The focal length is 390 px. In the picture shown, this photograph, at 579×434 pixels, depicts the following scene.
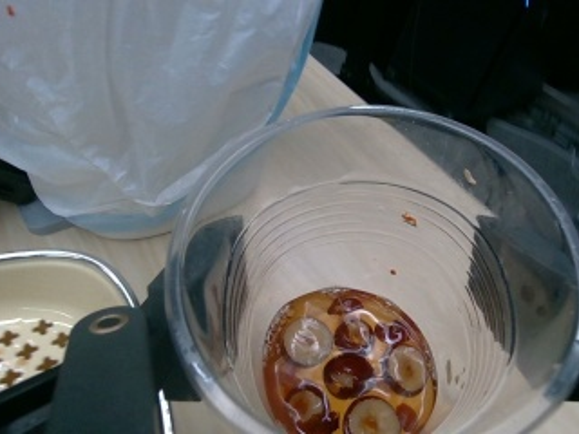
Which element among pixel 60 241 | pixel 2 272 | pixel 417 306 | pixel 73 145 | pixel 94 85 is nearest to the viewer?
pixel 417 306

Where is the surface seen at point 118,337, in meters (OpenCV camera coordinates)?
(-0.027, 0.019, 0.066)

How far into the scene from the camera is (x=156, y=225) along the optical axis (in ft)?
1.071

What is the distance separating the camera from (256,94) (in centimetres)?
25.7

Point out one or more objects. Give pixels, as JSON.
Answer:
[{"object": "cup", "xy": [377, 225]}]

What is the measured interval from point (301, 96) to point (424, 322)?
1.469ft

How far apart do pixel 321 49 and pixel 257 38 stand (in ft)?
5.502

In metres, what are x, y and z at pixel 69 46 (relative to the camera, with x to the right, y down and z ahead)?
(-0.105, -0.083, 0.199)

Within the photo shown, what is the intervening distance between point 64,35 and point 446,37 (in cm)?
166.8

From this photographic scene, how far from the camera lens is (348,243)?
6.39 inches

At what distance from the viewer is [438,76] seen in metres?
1.653

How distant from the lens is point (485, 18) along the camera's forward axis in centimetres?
140.2

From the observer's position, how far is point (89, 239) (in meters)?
0.340

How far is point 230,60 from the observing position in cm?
22.2

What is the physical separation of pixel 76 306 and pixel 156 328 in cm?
13.7

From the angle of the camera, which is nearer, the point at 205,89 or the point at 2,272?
the point at 2,272

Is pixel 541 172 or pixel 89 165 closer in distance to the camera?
pixel 89 165

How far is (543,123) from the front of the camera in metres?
1.881
